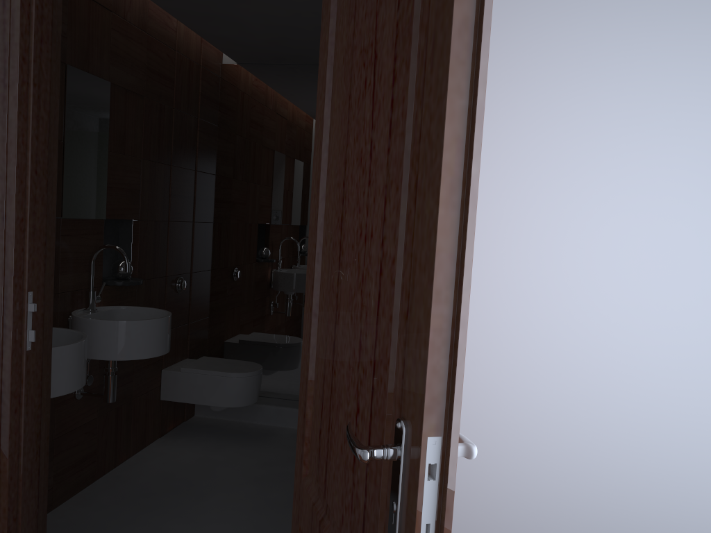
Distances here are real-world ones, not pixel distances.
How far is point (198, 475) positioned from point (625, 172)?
266cm

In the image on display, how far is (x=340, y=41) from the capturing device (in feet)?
3.48

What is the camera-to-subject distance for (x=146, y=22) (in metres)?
3.12

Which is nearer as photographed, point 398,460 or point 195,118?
point 398,460

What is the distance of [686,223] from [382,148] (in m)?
0.71

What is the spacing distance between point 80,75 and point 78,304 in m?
0.99

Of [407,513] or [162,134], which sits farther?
[162,134]

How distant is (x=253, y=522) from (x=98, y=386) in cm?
99

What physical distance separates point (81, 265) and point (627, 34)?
2387 millimetres

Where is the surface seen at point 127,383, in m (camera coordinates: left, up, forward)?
(1.19, -0.61, 3.21)

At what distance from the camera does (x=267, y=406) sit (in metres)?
3.96

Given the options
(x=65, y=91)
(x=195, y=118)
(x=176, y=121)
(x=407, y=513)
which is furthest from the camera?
(x=195, y=118)

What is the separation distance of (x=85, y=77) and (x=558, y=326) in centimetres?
233

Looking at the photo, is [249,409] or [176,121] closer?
[176,121]

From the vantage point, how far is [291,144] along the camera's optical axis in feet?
13.1

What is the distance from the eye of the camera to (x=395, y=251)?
2.38 ft

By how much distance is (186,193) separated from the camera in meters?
3.70

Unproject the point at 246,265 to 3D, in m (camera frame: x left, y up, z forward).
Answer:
(0.73, 0.01, 4.09)

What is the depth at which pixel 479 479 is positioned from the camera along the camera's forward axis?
1.27 metres

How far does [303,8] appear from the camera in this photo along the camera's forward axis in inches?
114

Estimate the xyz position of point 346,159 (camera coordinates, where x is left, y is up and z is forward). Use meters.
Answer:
(0.01, 0.17, 0.98)

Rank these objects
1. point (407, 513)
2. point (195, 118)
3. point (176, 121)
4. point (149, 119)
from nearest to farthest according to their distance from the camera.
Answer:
point (407, 513) → point (149, 119) → point (176, 121) → point (195, 118)

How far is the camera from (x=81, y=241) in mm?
2734
